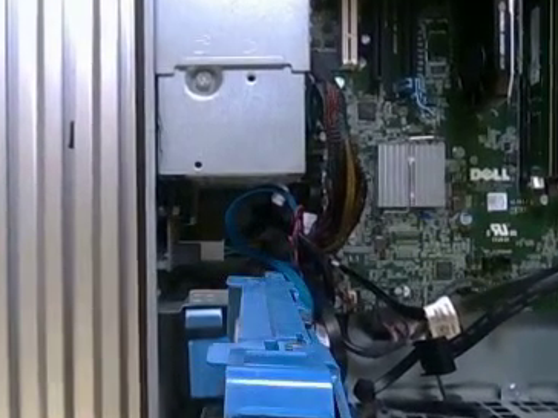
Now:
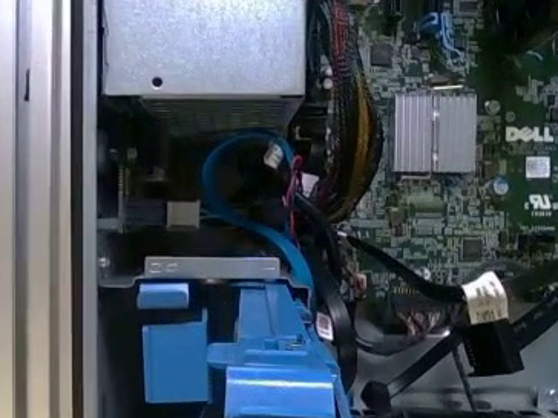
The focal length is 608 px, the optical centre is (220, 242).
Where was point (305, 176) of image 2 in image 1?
[306, 216]
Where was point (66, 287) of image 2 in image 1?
[107, 303]
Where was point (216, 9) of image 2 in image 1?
[241, 112]
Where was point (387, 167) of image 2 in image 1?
[372, 203]
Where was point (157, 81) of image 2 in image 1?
[198, 164]
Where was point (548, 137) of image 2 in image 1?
[505, 176]
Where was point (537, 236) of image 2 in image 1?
[496, 258]
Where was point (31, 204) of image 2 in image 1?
[77, 235]
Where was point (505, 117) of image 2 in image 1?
[469, 160]
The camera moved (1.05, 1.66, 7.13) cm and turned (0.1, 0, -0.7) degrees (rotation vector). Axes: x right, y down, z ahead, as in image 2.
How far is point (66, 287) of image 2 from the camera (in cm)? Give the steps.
In image 1: (107, 303)
Lens distortion: small
Corrected for the turn = (107, 303) rotated by (-0.1, 0, 0.7) degrees = (106, 303)
Parallax in x = 106 - 66 = 40 px
Pixels from centre = 106 - 220 = -114 px
Depth = (focal length * move right - pixels from centre * move ahead) / parallax = (608 * 1.05 - (-114) * 7.13) / 40 = (638.4 - (-812.82)) / 40 = 1451.22 / 40 = 36.3 cm
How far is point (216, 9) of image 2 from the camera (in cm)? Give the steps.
In image 1: (241, 112)
Lens distortion: small
Corrected for the turn = (241, 112) rotated by (-0.1, 0, 0.7) degrees = (243, 113)
Parallax in y = 113 - 9 = 104 px
Pixels from centre = 113 - 242 = -129 px
Depth = (focal length * move down - pixels from centre * move ahead) / parallax = (608 * 1.66 - (-129) * 7.13) / 104 = (1009.28 - (-919.77)) / 104 = 1929.05 / 104 = 18.5 cm
